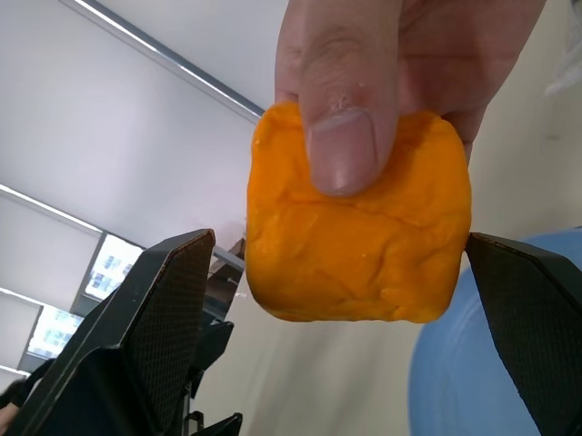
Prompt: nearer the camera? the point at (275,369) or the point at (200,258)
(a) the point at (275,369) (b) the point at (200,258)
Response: b

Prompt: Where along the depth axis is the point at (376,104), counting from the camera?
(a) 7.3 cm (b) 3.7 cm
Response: a

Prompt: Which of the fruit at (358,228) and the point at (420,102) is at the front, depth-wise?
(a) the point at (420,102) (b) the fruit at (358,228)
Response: b

